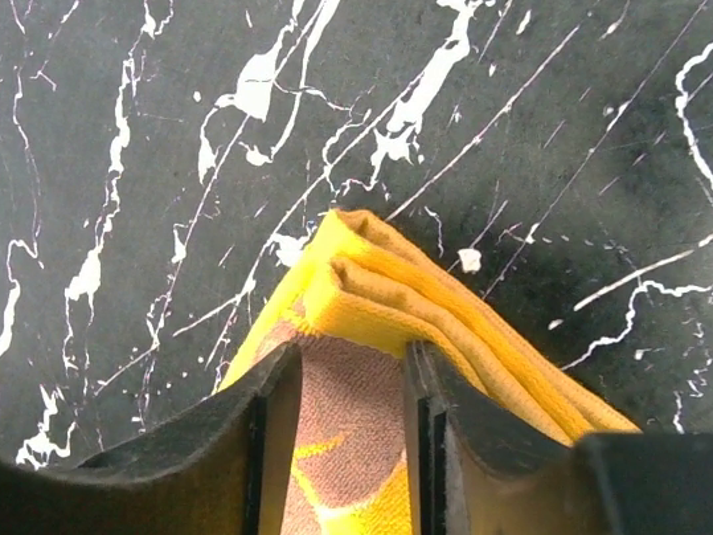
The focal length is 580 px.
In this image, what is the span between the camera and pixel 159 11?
18.1 cm

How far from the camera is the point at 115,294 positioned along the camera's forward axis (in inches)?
8.59

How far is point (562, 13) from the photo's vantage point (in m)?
0.12

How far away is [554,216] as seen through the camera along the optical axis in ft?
0.44

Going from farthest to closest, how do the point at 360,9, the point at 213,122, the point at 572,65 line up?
the point at 213,122 > the point at 360,9 > the point at 572,65

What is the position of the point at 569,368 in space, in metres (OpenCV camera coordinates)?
(0.053, 0.025, 0.139)

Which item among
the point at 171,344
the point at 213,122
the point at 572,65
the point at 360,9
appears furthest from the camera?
the point at 171,344

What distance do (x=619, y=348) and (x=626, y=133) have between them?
49 millimetres

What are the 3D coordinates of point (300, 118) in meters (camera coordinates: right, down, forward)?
(-0.015, -0.042, 0.163)

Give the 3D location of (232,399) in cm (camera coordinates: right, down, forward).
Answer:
(-2.3, 2.4, 10.5)

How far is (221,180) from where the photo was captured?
182mm

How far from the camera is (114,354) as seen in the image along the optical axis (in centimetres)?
22.6

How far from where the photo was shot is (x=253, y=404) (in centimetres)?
11.7

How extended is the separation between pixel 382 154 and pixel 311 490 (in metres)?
0.10

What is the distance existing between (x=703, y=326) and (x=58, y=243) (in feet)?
0.73

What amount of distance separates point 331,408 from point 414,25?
0.10m

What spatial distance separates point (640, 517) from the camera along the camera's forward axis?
0.134 feet

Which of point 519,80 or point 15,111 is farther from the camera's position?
point 15,111

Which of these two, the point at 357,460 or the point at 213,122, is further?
the point at 213,122

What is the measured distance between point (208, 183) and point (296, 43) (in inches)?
2.08

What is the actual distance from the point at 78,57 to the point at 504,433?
0.633ft

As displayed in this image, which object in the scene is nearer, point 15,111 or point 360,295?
point 360,295

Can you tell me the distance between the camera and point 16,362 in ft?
0.86
